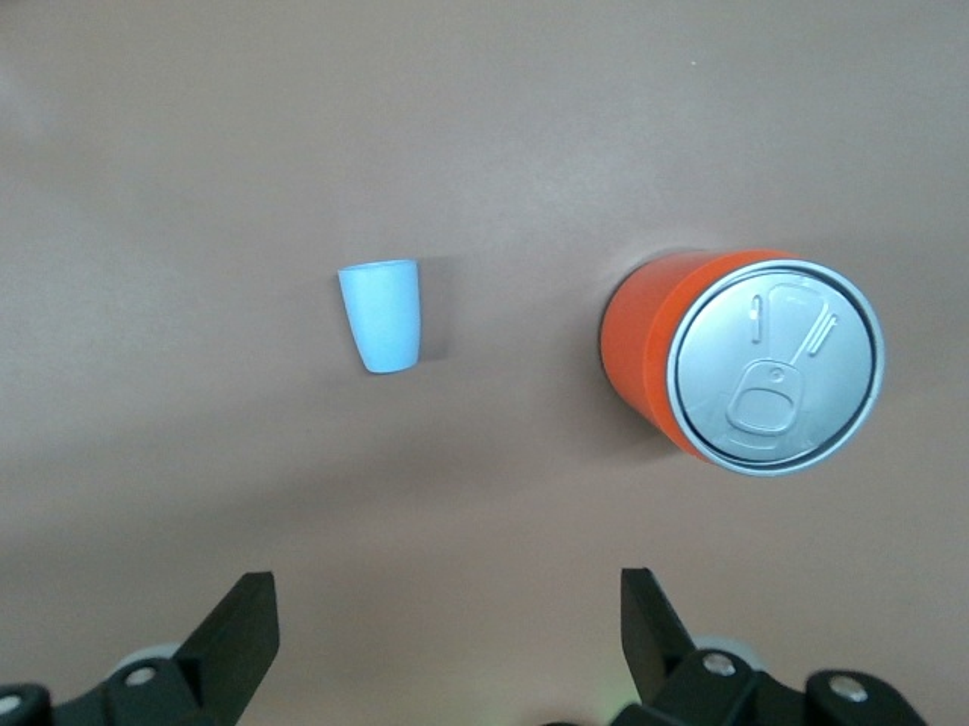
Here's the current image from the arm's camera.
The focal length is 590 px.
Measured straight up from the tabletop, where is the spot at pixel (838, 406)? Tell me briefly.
It's 196 mm up.

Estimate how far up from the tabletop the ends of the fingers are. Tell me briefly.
The drop is 480 mm.

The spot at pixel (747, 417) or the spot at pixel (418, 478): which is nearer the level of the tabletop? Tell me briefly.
It's the spot at pixel (418, 478).

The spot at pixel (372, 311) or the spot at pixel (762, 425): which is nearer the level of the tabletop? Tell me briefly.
It's the spot at pixel (372, 311).

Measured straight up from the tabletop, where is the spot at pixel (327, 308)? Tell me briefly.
It's 0 mm up.

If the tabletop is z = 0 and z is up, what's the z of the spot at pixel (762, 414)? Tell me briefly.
Its height is 197 mm.

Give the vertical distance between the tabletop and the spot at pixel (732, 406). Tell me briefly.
Its height is 196 mm.

